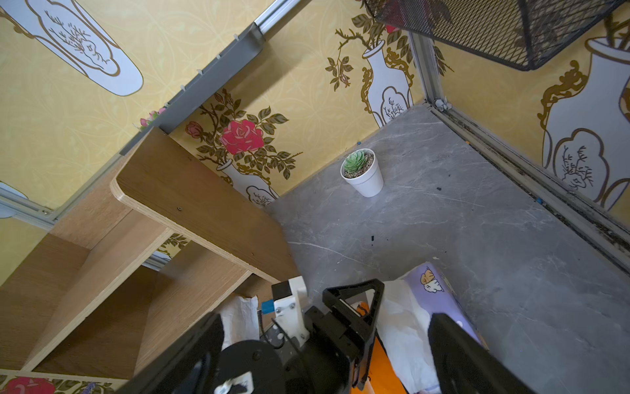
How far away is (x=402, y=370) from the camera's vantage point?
279 mm

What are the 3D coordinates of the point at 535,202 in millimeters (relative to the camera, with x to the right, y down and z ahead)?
(360, 7, 373)

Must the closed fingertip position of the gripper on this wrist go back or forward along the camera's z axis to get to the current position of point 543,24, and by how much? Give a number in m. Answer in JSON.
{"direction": "forward", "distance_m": 0.082}

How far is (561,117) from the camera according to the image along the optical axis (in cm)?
33.5

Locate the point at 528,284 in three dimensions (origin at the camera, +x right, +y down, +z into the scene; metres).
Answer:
(0.299, 0.117, 0.320)

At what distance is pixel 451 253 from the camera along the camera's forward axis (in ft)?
1.30

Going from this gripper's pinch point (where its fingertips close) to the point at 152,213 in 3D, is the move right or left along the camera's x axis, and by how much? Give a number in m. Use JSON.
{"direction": "left", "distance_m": 0.221}

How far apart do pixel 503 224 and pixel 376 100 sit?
46.4cm

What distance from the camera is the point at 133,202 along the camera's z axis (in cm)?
27.3

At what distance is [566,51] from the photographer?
286 millimetres

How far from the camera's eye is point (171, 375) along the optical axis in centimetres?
6.9

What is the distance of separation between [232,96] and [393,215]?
1.679ft

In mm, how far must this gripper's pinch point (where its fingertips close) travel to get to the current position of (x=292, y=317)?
182

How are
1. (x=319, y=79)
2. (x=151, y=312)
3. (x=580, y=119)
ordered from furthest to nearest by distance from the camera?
(x=319, y=79) → (x=151, y=312) → (x=580, y=119)

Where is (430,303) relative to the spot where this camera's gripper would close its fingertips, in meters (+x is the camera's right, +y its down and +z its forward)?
(0.155, 0.090, 0.221)

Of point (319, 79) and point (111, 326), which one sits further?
point (319, 79)

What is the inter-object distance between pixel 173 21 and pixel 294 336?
2.089 feet

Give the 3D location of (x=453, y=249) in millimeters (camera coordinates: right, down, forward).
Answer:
(237, 86, 399)

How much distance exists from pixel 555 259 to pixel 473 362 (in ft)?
1.27

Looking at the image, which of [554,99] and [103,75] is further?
[103,75]

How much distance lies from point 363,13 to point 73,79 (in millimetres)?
703

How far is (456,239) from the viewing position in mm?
406

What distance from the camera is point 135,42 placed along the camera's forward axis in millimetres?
496

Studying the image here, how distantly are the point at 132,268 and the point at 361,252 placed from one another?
0.40 meters

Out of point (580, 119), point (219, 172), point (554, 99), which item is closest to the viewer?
point (580, 119)

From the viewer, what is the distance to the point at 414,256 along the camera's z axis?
1.402 feet

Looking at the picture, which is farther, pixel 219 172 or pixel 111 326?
pixel 219 172
